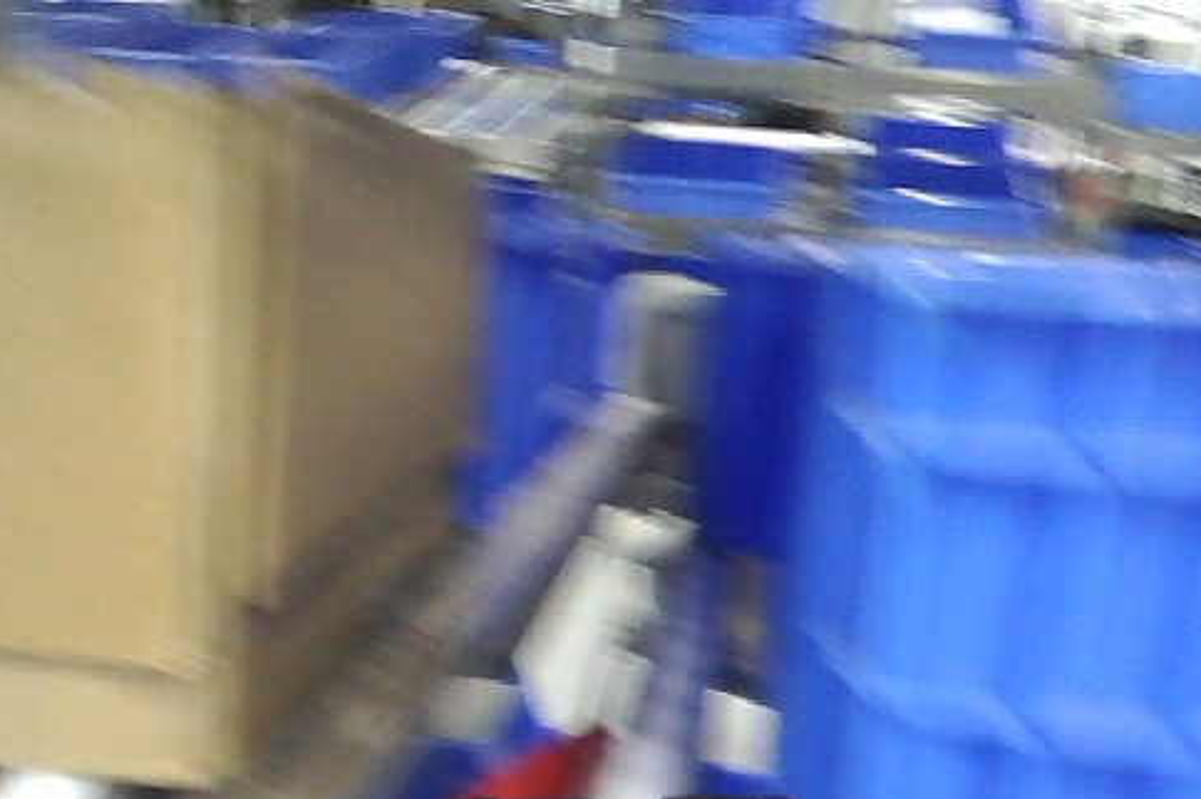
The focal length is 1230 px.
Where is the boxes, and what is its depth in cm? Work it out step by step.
Pixel: (110, 400)
Endpoints: (158, 80), (158, 782)
Size in pixels = 782 - 80 = 702 px
Real size ≈ 19.0 cm
Distance from the camera = focal length · real size / size in pixels = 1230 · 19.0 / 702 = 33.3 cm
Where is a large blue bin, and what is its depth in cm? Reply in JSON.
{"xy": [1125, 599], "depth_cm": 22.6}
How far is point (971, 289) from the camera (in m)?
0.22
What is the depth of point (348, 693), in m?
0.42
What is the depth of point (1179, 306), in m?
0.21
